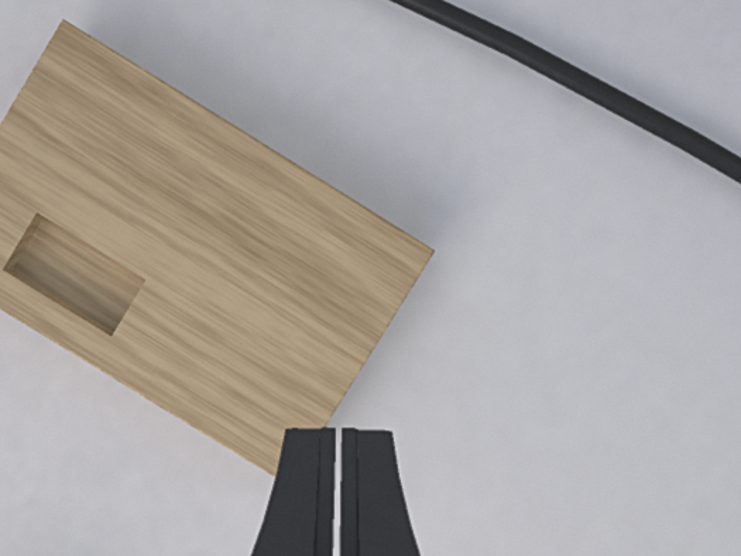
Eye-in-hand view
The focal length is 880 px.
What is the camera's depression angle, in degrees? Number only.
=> 87
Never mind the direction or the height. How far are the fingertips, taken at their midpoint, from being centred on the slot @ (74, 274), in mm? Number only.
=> 62
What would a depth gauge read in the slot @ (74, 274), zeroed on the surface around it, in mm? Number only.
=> 6
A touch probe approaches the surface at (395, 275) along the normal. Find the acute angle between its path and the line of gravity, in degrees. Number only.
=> 0
